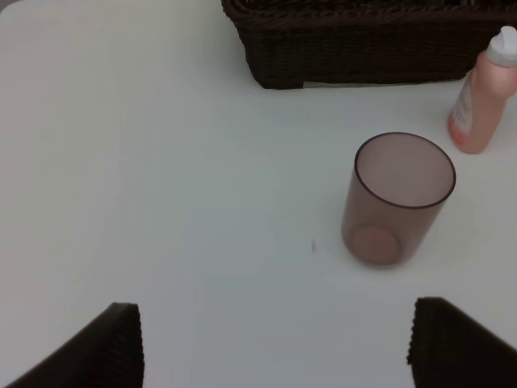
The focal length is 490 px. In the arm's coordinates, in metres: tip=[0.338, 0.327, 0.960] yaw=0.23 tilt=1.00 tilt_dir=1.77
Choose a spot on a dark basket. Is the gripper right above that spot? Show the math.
Dark basket: at (299, 42)
Spot straight below the gripper: below the image
Offset right in the image ~ 0.043 m
Offset up in the image ~ 0.342 m
Image right, in the arm's axes = (cos(yaw), sin(yaw)) = (cos(0.23), sin(0.23)) = (0.974, 0.228)
Image up, in the arm's axes = (-sin(yaw), cos(yaw)) = (-0.228, 0.974)
Move = offset right * image right + offset up * image up = 0.043 * (0.974, 0.228) + 0.342 * (-0.228, 0.974) = (-0.036, 0.343) m
Goal = tip + move = (0.338, 0.327) + (-0.036, 0.343) = (0.302, 0.670) m
Distance to move = sqrt((-0.036)**2 + 0.343**2) = 0.345 m
Lined up (within 0.02 m)? 0.345 >= 0.02, so no
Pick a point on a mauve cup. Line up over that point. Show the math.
Mauve cup: at (402, 182)
Spot straight below the gripper: below the image
Offset right in the image ~ 0.114 m
Offset up in the image ~ 0.178 m
Image right, in the arm's axes = (cos(yaw), sin(yaw)) = (cos(0.23), sin(0.23)) = (0.974, 0.228)
Image up, in the arm's axes = (-sin(yaw), cos(yaw)) = (-0.228, 0.974)
Move = offset right * image right + offset up * image up = 0.114 * (0.974, 0.228) + 0.178 * (-0.228, 0.974) = (0.070, 0.199) m
Goal = tip + move = (0.338, 0.327) + (0.070, 0.199) = (0.408, 0.526) m
Distance to move = sqrt(0.070**2 + 0.199**2) = 0.211 m
Lined up before moving (within 0.02 m)? 0.211 >= 0.02, so no
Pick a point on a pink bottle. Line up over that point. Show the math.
Pink bottle: at (490, 84)
Spot straight below the gripper: below the image
Offset right in the image ~ 0.200 m
Offset up in the image ~ 0.271 m
Image right, in the arm's axes = (cos(yaw), sin(yaw)) = (cos(0.23), sin(0.23)) = (0.974, 0.228)
Image up, in the arm's axes = (-sin(yaw), cos(yaw)) = (-0.228, 0.974)
Move = offset right * image right + offset up * image up = 0.200 * (0.974, 0.228) + 0.271 * (-0.228, 0.974) = (0.133, 0.310) m
Goal = tip + move = (0.338, 0.327) + (0.133, 0.310) = (0.471, 0.637) m
Distance to move = sqrt(0.133**2 + 0.310**2) = 0.337 m
Lined up before moving (within 0.02 m)? 0.337 >= 0.02, so no
